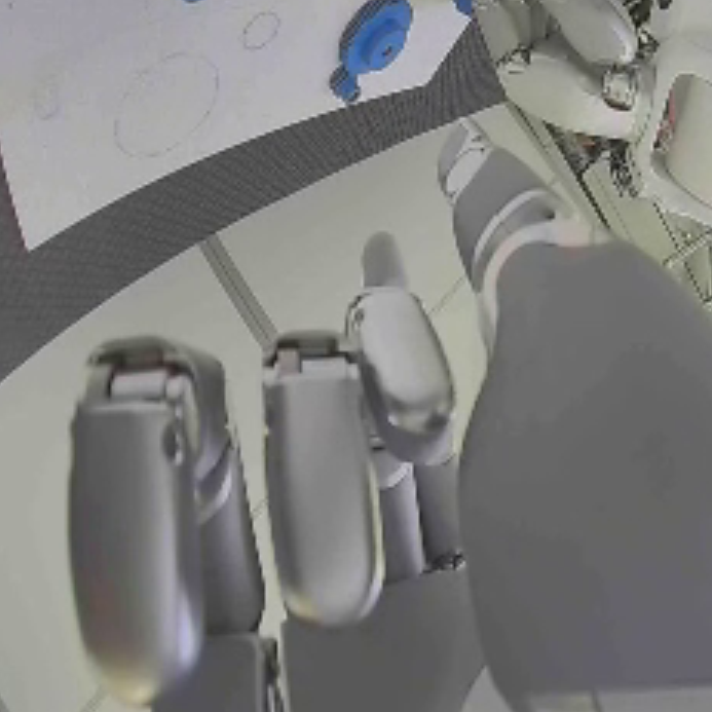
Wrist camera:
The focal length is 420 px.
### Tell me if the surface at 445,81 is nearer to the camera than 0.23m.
no

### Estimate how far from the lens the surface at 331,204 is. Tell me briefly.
Roughly 1.27m.

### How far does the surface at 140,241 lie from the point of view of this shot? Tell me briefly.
I'd say 0.31m.

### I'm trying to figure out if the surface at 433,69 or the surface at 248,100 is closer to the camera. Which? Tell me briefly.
Closer: the surface at 248,100

